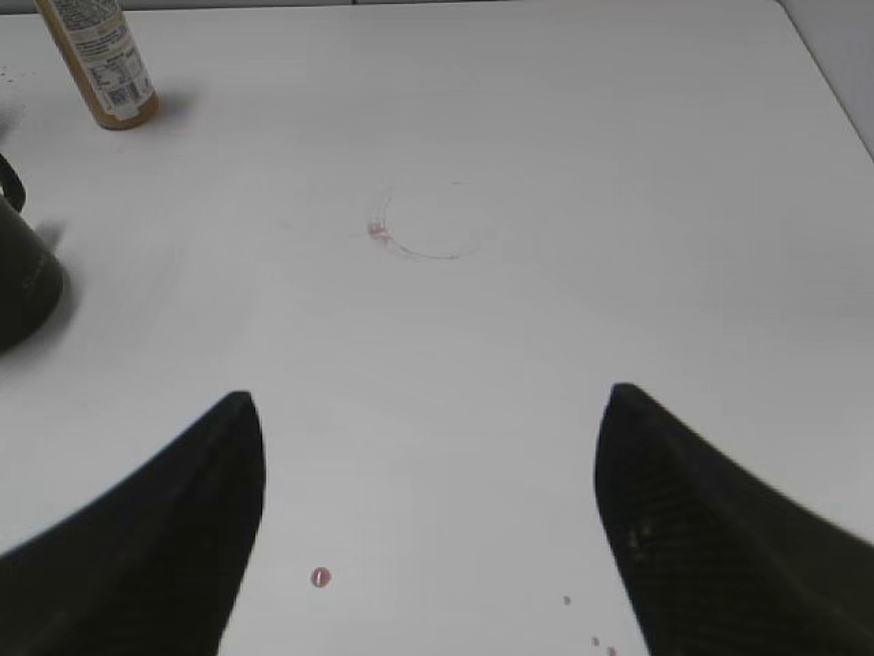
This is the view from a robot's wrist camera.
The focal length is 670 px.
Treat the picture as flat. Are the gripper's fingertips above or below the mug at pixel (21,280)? Below
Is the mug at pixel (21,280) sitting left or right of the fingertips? Left
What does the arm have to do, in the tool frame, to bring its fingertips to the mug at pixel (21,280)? Left 0.226 metres, down 0.072 metres, forward 0.257 metres
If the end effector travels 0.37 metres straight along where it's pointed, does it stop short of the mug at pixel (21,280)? No
